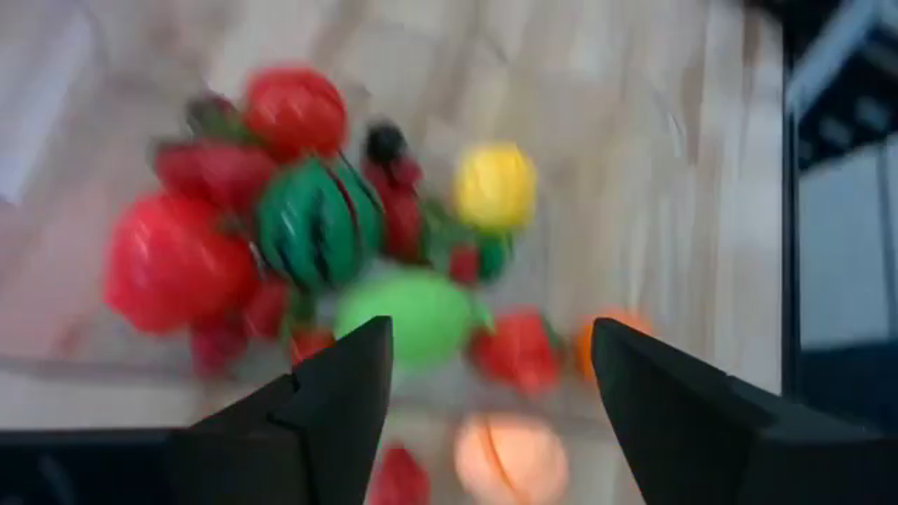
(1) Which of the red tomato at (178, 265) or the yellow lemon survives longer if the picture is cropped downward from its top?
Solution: The red tomato.
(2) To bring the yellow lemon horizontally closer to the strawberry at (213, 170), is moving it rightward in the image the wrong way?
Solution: Yes.
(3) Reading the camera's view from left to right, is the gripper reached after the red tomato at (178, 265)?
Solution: Yes.
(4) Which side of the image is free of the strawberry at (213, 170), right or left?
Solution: Right.
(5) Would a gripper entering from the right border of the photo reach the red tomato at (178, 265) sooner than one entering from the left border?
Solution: No.
